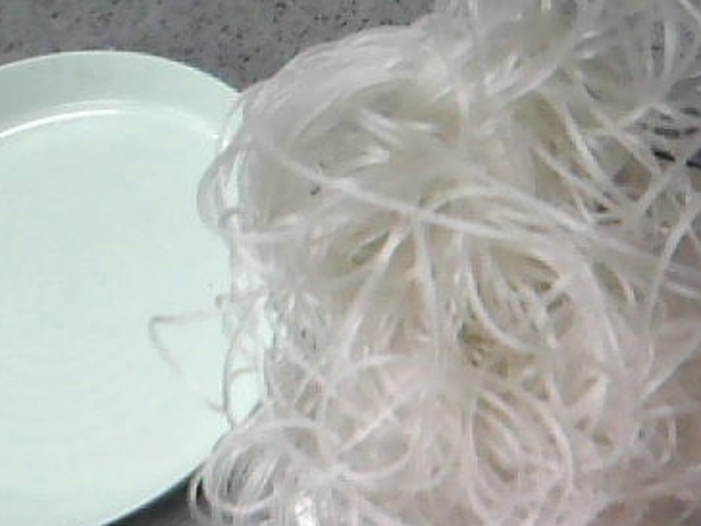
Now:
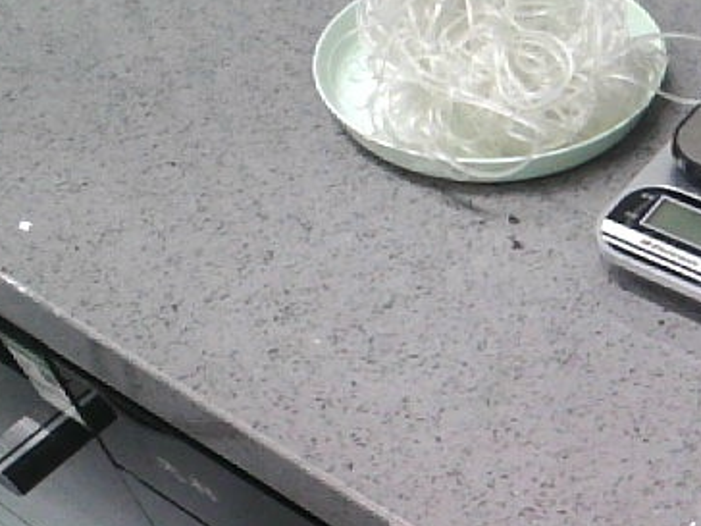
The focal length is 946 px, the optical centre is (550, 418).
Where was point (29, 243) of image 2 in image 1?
out of view
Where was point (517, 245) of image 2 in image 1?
out of view
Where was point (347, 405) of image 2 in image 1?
out of view
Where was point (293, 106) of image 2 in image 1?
out of view
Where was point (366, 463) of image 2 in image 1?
out of view
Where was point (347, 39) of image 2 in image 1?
out of view
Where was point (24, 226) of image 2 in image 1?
out of view
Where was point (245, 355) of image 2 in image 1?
out of view
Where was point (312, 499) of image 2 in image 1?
out of view
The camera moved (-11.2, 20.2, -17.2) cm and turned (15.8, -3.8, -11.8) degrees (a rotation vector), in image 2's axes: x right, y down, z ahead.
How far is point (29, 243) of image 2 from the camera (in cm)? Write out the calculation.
Match in image 1: out of view, so can't triangulate
Estimated depth ≈ 43.9 cm
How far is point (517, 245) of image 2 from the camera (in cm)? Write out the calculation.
Match in image 1: out of view, so can't triangulate
Estimated depth ≈ 44.0 cm
